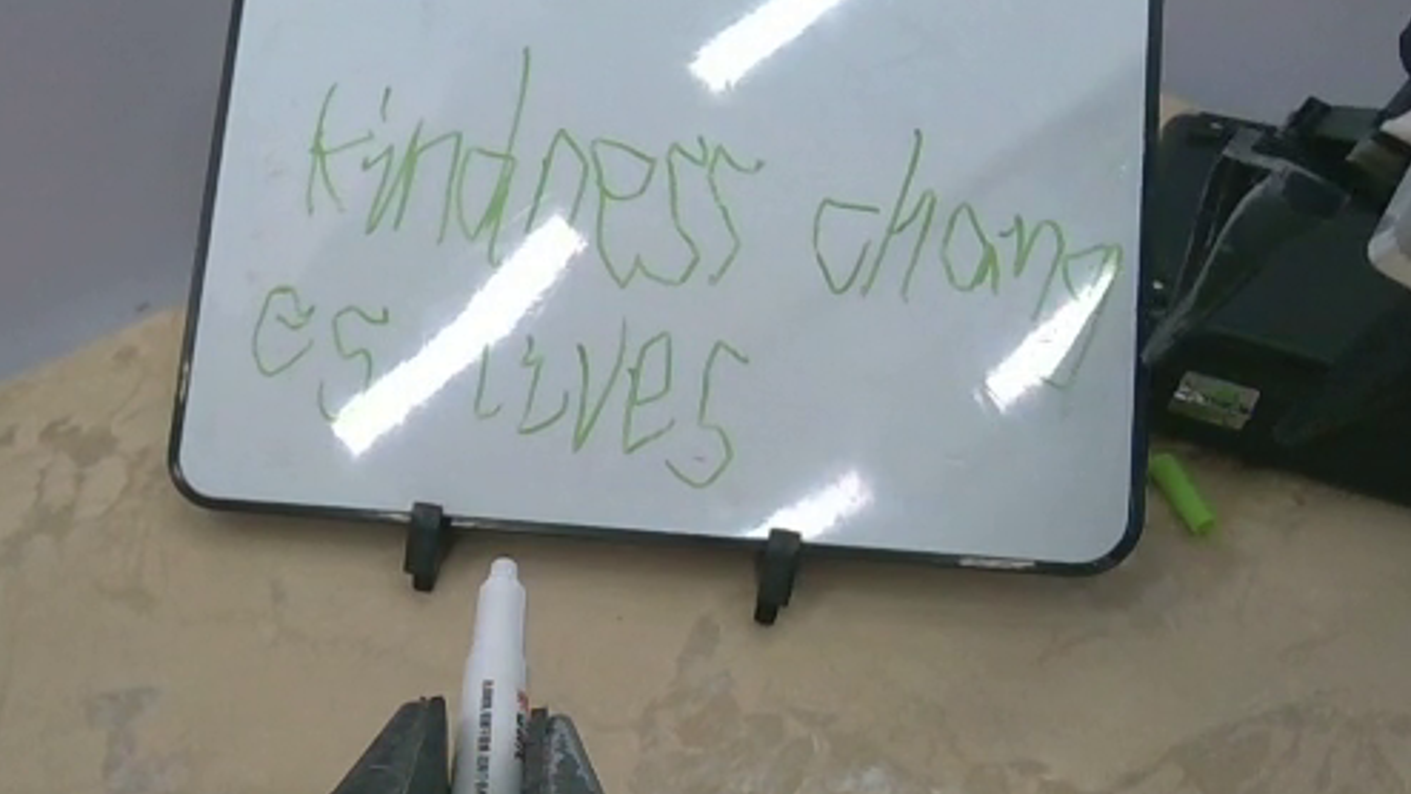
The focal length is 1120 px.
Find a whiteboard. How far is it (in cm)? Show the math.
Pixel: (712, 218)
Endpoints: (211, 192), (1138, 231)
Apparent size = sqrt((1138 - 211)^2 + (231 - 192)^2) = 928 px
Physical size: about 40.7 cm
Depth = focal length * physical size / apparent size = 1120 * 40.7 / 928 = 49.1 cm
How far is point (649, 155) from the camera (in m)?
0.488
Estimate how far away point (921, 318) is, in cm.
45.9
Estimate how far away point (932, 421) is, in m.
0.453
